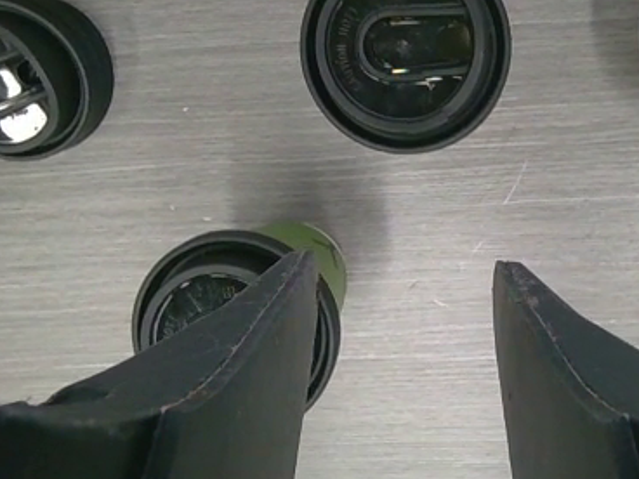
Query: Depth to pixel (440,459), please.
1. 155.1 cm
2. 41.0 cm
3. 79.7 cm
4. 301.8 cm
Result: 2.
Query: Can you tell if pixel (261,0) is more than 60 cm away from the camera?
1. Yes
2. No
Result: 2.
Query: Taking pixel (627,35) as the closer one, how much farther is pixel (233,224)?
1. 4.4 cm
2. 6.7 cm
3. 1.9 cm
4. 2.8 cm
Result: 2.
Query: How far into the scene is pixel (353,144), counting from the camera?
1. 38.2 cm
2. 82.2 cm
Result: 1.
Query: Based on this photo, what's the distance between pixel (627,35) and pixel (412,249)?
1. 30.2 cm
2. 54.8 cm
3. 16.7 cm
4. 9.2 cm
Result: 3.
